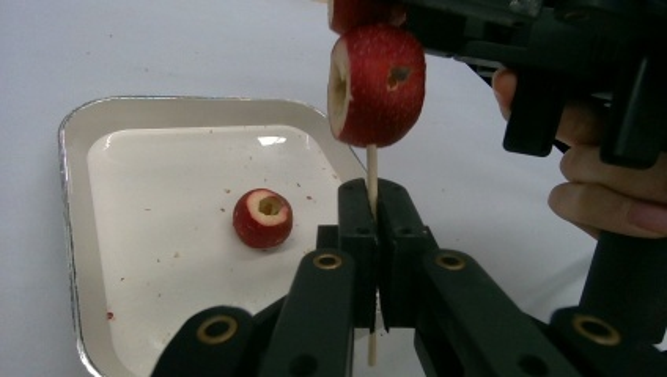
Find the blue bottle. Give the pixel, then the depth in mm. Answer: Not in the image
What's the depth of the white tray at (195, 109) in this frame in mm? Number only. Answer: 201
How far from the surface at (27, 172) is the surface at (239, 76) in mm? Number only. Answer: 151
